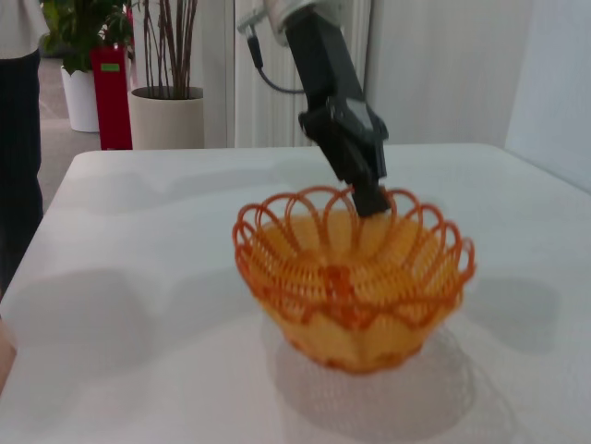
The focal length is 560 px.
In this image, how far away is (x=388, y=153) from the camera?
0.784 meters

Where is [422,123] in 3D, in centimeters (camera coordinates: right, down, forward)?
(28.5, -23.4, 132.0)

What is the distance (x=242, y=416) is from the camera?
296 millimetres

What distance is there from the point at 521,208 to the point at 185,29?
2.237 meters

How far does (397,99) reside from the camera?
1498mm

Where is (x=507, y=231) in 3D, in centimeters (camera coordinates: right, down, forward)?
(19.7, 0.8, 53.9)

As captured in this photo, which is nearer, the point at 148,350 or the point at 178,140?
the point at 148,350

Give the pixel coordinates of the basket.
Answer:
(355, 272)

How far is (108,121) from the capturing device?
3.459 meters

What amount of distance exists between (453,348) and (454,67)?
88.1cm

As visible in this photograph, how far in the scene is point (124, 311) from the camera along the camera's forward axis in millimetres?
387

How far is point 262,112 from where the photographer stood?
1.796m

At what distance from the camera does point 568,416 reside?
304mm

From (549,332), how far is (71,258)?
14.36 inches

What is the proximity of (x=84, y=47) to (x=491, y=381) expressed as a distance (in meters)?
3.716

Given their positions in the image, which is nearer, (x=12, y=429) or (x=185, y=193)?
(x=12, y=429)

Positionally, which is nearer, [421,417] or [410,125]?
[421,417]

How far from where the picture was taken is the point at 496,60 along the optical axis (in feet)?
3.112
